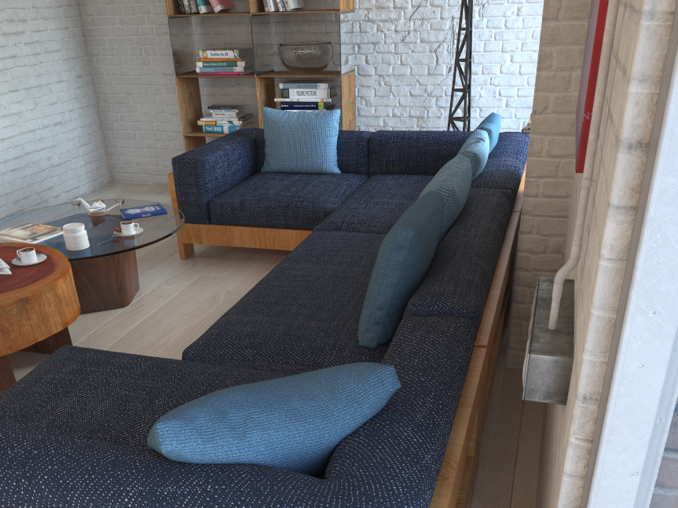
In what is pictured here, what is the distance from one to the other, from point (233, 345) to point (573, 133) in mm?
1438

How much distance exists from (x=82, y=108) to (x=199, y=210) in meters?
2.42

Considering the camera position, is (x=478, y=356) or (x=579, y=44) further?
(x=579, y=44)

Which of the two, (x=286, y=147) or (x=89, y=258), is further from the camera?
(x=286, y=147)

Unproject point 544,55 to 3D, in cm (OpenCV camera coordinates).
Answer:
(71, -67, 256)

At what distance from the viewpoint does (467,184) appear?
3.00 meters

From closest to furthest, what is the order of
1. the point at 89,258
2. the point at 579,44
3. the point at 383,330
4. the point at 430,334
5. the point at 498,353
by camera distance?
the point at 430,334 → the point at 383,330 → the point at 579,44 → the point at 498,353 → the point at 89,258

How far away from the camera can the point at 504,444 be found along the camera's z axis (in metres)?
2.41

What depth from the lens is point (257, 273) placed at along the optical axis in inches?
163

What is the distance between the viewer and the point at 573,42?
8.27 feet

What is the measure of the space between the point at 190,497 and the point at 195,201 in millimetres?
3178

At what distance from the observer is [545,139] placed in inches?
104

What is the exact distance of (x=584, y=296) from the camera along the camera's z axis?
1172 mm

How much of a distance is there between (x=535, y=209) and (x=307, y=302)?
37.3 inches

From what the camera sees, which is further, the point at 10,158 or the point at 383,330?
the point at 10,158

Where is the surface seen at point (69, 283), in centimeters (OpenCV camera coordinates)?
(-115, 13, 295)

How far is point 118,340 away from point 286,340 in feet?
4.47

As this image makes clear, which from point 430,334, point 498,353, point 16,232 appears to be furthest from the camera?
point 16,232

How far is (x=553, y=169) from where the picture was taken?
8.73ft

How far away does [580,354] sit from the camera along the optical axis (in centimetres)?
107

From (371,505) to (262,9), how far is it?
4814mm

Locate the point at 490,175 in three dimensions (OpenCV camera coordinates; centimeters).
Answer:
(73, -37, 345)

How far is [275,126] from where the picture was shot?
4667 millimetres
